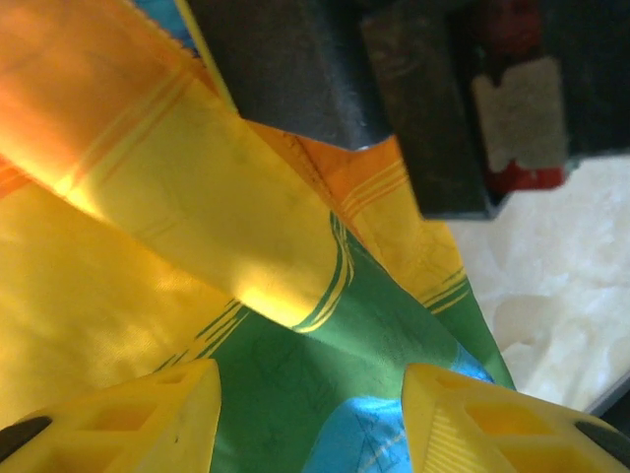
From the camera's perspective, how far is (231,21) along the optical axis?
69 mm

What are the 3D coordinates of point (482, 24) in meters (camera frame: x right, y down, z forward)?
(0.016, -0.020, 0.036)

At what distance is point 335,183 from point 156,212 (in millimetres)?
59

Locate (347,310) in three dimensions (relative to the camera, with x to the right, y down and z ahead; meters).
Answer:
(0.010, 0.018, 0.099)

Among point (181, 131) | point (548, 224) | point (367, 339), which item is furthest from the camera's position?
point (548, 224)

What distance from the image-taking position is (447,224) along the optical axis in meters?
0.157

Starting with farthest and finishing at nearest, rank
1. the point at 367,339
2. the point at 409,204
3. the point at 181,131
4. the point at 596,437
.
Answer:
1. the point at 409,204
2. the point at 367,339
3. the point at 181,131
4. the point at 596,437

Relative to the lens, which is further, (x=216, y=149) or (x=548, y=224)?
(x=548, y=224)

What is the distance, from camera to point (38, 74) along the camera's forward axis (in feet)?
0.226

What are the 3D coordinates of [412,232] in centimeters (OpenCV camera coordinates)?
(3.7, -0.3, 13.8)

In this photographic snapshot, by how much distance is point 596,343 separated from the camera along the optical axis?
0.203 metres

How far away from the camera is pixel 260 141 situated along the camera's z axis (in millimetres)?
91

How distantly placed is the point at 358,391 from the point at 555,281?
0.120 metres

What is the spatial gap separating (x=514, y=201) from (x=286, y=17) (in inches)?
5.74

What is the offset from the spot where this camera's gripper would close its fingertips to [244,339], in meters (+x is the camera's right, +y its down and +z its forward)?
(-0.020, -0.004, 0.023)

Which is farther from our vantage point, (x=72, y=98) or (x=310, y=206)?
(x=310, y=206)

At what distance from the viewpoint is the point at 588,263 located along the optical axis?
19.3cm

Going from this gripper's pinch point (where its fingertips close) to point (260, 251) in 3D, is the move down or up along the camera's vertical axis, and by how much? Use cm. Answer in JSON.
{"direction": "up", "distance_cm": 3.2}

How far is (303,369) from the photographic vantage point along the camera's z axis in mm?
127

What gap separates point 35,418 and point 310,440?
0.289 feet

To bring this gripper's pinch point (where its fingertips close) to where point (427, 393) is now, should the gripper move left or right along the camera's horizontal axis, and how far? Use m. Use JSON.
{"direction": "right", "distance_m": 0.023}

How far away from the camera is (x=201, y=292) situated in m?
0.112

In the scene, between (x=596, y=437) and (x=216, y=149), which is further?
(x=216, y=149)

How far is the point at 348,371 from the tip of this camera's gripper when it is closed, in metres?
0.039

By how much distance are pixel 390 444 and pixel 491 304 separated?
2.99 inches

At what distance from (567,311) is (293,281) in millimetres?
167

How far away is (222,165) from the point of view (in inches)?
3.37
